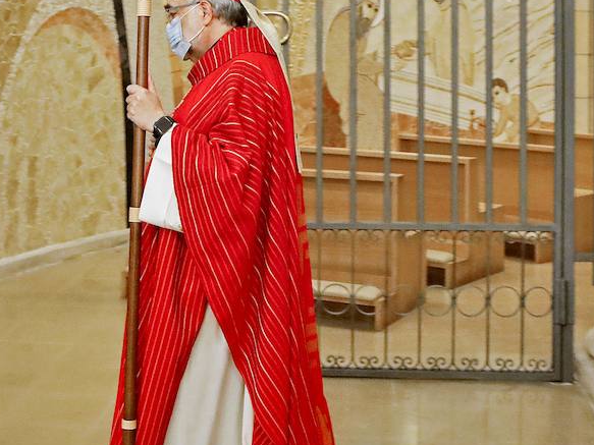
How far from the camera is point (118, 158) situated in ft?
31.2

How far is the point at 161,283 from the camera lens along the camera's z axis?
3128mm

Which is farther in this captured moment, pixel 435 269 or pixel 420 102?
pixel 435 269

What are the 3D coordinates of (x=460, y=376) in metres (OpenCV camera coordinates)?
(0.73, 0.69, 5.71)

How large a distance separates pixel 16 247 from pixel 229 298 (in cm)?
545

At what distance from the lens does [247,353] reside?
124 inches

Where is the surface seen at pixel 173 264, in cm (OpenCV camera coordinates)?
(-31, 10, 313)

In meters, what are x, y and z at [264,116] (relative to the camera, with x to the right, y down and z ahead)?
(-0.08, -0.26, 3.11)

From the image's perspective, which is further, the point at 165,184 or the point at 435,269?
the point at 435,269

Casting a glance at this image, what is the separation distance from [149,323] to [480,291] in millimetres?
4688

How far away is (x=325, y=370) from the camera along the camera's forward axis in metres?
5.68

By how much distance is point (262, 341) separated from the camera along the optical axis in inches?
125

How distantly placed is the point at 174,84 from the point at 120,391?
7394 millimetres

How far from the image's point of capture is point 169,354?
122 inches

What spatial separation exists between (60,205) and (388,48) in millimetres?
4042

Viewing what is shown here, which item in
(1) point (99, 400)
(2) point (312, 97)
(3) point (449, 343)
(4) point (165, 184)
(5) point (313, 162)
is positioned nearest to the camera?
(4) point (165, 184)

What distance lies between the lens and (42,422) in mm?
4894

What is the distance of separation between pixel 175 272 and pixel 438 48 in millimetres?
10895

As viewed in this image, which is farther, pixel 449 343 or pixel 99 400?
pixel 449 343

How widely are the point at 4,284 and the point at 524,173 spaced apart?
3.71 m

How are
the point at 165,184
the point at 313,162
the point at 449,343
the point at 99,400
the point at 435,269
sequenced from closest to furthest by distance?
1. the point at 165,184
2. the point at 99,400
3. the point at 449,343
4. the point at 435,269
5. the point at 313,162

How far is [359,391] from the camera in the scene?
18.0 ft

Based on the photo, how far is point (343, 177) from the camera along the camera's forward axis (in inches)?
279
